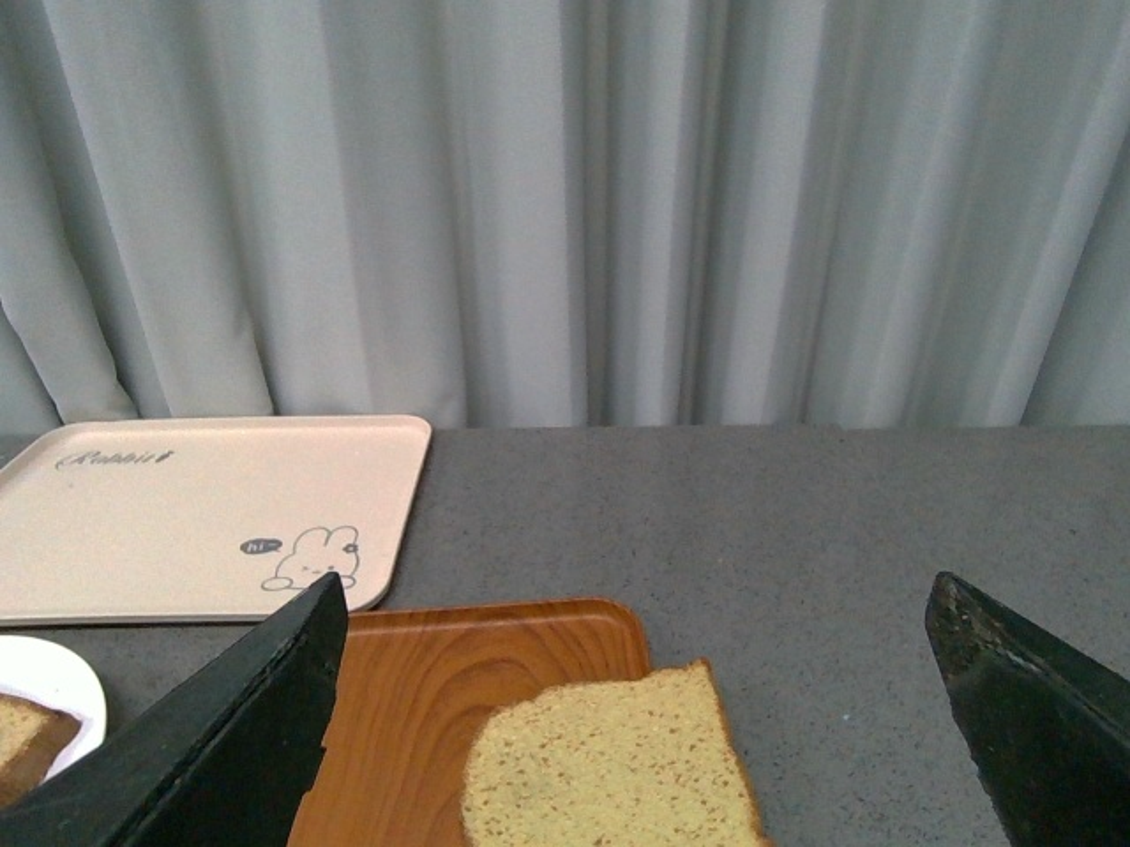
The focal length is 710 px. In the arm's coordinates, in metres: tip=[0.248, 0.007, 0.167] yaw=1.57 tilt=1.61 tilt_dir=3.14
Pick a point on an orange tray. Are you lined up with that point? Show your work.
Orange tray: pixel (442, 690)
Where the gripper would land, going straight down: below the picture
Error right in the picture ≈ -0.092 m
Error up in the picture ≈ 0.226 m
Picture right, in the arm's axes = (cos(yaw), sin(yaw)) = (cos(1.57), sin(1.57)) = (0.001, 1.000)
Picture up, in the arm's axes = (-sin(yaw), cos(yaw)) = (-1.000, 0.001)
Move = error right × picture right + error up × picture up = -0.092 × (0.001, 1.000) + 0.226 × (-1.000, 0.001) = (-0.226, -0.092) m
Target = tip + move = (0.248, 0.007) + (-0.226, -0.092) = (0.022, -0.085) m
Distance to move = √((-0.226)² + (-0.092)²) = 0.244 m
Lined up (within 0.02 m)? 0.244 ≥ 0.02, so no
